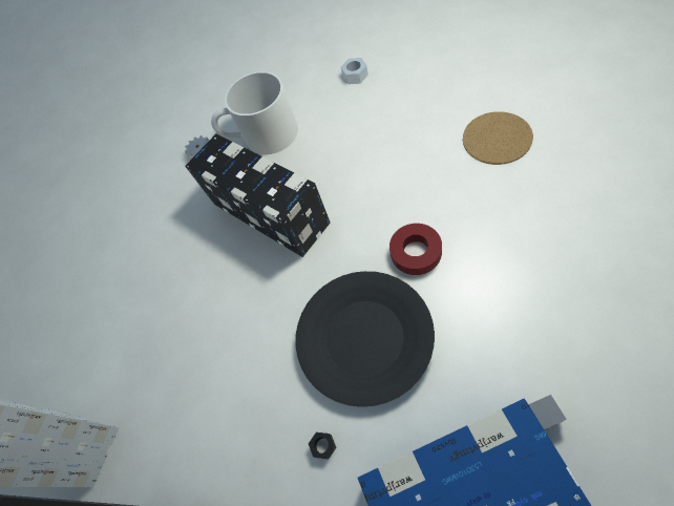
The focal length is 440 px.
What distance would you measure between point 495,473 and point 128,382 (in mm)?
454

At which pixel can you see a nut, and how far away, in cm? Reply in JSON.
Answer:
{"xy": [315, 442], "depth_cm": 48.1}

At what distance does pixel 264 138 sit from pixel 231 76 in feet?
0.742

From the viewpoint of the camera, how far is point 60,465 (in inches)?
18.27

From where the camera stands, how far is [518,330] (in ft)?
1.658

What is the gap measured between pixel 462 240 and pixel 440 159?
14.0cm

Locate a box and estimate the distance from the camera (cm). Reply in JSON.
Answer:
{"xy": [476, 500], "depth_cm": 38.3}

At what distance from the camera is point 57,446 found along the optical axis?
1.501 feet

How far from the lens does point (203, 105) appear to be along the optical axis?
80.1cm

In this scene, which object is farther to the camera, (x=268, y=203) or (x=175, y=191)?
(x=175, y=191)

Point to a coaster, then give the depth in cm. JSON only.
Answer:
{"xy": [498, 138], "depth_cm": 63.5}

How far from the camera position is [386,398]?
482 mm

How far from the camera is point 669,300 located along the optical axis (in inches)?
19.25

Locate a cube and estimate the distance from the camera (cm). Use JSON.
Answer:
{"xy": [547, 412], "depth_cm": 43.6}

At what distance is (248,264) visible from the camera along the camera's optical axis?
0.621 metres

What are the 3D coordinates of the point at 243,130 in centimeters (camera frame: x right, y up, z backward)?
(-14.5, 18.8, -67.8)

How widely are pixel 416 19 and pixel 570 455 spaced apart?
726 millimetres

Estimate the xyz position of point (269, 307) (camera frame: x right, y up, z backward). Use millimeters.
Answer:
(-91, -72, -582)

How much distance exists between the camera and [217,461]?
19.70 inches
